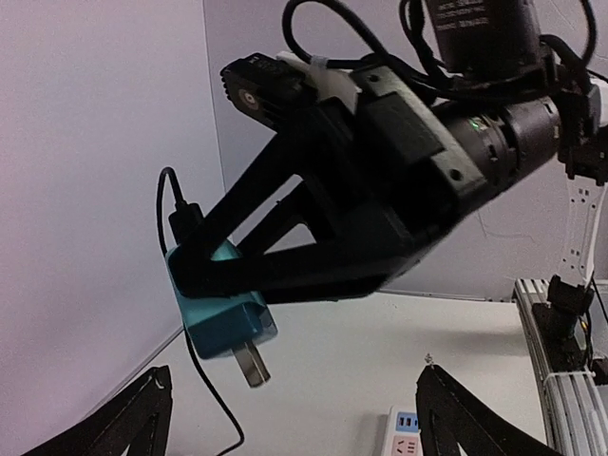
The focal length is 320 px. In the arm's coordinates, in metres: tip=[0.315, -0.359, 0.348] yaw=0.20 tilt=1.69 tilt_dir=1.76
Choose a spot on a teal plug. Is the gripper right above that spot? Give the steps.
Teal plug: at (226, 328)
Where the gripper would land: below the image
Offset right in the image ≈ -0.022 m
Offset up in the image ≈ 0.018 m
Image right, in the arm's axes = (cos(yaw), sin(yaw)) = (cos(0.20), sin(0.20)) = (0.980, 0.199)
Image up, in the arm's axes = (-sin(yaw), cos(yaw)) = (-0.199, 0.980)
Move = offset right × image right + offset up × image up = -0.022 × (0.980, 0.199) + 0.018 × (-0.199, 0.980) = (-0.025, 0.013) m
Goal = tip + move = (0.315, -0.359) + (-0.025, 0.013) = (0.290, -0.346) m
Distance to move = √((-0.025)² + 0.013²) = 0.028 m
Lined up (within 0.02 m)? 0.028 ≥ 0.02, so no
